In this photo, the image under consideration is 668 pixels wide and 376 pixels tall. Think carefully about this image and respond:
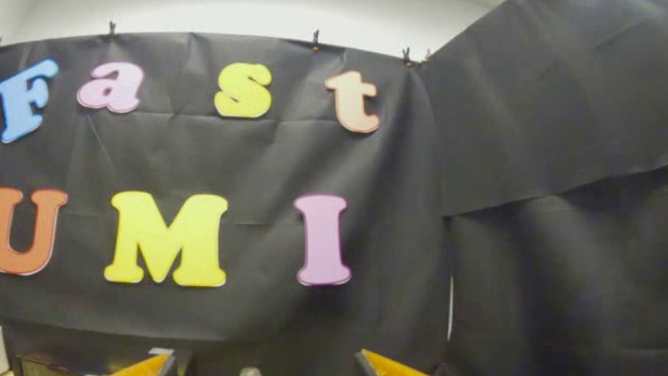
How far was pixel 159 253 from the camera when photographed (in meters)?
0.914

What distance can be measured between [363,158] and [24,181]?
1.161m

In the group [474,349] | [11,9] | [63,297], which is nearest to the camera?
[63,297]

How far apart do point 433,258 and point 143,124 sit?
111.6 centimetres

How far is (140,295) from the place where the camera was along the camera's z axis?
85.1 cm

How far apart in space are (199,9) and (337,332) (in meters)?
1.784

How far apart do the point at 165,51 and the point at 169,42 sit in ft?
0.174

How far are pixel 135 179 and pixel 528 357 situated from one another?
1.311 meters

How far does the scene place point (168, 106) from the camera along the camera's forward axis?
3.529ft

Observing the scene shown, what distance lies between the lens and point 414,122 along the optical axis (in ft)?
4.505

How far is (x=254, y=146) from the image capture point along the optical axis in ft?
3.730

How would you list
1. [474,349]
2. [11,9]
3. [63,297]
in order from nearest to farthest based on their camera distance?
[63,297] → [474,349] → [11,9]

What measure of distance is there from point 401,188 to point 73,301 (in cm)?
117.1

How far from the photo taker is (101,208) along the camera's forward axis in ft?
2.914

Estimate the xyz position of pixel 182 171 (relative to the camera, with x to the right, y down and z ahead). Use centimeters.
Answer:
(-47.1, -6.5, 102.4)

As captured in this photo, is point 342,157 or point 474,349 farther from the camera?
point 342,157

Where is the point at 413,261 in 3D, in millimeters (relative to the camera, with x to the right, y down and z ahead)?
(277, 275, 1150)

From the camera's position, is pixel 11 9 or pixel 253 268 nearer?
pixel 253 268

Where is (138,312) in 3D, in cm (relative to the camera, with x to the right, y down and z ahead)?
(-55.2, 40.4, 82.8)

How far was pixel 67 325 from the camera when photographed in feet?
2.399

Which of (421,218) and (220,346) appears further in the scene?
(421,218)

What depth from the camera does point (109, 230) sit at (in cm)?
87.8

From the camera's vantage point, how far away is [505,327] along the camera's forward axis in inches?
34.08
